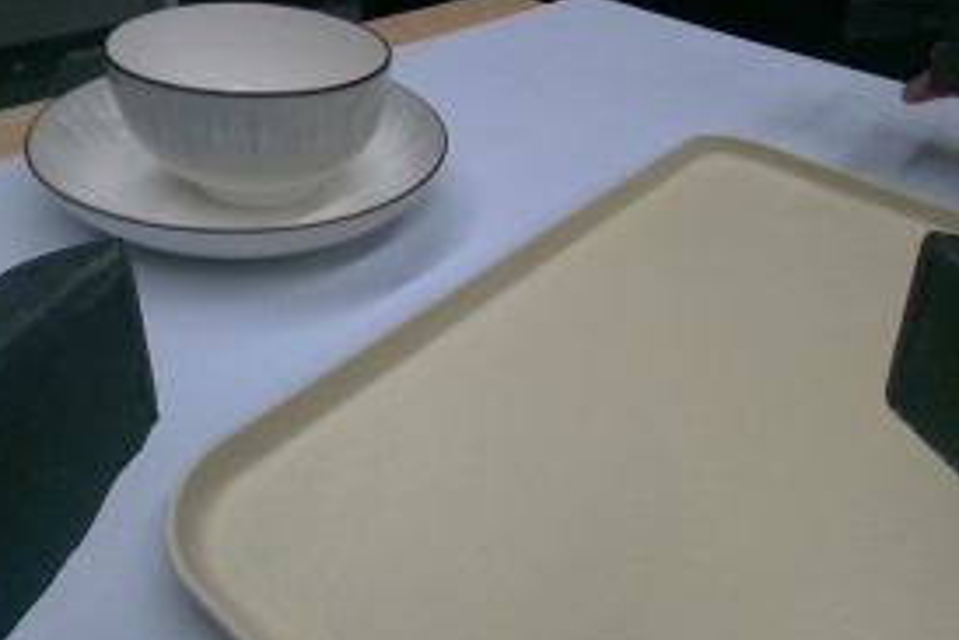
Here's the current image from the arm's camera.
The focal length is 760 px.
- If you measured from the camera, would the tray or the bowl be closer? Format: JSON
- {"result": "tray"}
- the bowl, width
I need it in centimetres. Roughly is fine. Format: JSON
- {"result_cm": 10}
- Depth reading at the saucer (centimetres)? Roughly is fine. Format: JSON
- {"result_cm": 33}
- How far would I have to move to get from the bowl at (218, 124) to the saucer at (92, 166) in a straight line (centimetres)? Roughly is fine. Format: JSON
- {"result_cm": 10}
